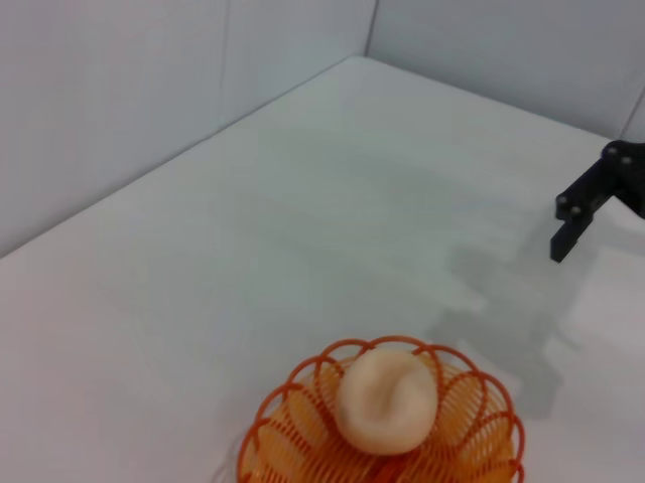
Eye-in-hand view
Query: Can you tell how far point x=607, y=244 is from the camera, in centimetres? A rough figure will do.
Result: 61 cm.
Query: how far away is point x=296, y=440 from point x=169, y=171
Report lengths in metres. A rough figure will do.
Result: 0.32 m.
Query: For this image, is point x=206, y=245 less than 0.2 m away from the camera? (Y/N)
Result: N.
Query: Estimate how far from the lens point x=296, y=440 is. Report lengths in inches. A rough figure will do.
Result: 14 in.
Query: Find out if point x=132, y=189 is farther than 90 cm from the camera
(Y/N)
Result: N.
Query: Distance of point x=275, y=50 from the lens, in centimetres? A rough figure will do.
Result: 70 cm.
